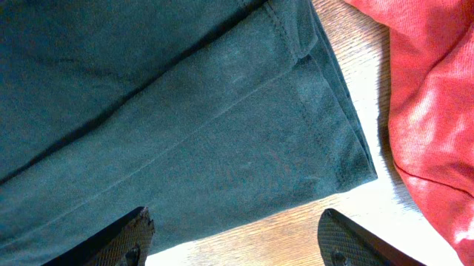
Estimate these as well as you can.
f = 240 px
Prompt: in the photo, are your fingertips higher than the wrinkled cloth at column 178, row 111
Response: no

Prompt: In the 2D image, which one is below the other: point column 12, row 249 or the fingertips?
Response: point column 12, row 249

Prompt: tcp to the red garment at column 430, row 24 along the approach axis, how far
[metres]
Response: 0.055

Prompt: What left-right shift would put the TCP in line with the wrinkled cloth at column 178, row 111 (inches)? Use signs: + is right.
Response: -1.7

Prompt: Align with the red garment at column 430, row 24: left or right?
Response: right

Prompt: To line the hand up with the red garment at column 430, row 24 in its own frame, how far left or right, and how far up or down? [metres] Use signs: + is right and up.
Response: [0.094, 0.071]

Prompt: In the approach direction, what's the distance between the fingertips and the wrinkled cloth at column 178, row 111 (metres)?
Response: 0.099

